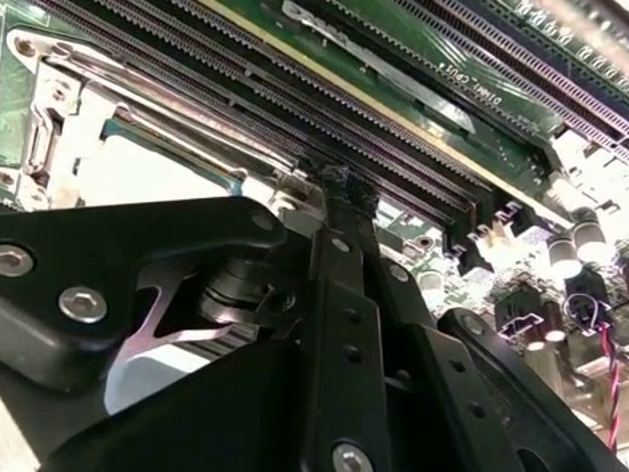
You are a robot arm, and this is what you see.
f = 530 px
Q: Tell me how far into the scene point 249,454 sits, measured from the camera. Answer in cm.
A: It's 6.5 centimeters away.
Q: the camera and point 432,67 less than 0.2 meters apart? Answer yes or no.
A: Yes
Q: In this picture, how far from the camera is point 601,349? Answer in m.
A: About 0.172 meters.
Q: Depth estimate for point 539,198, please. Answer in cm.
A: It's roughly 11.1 centimeters from the lens.
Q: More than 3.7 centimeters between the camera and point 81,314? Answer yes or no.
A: Yes
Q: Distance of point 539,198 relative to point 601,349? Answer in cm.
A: Approximately 8.9 centimeters.
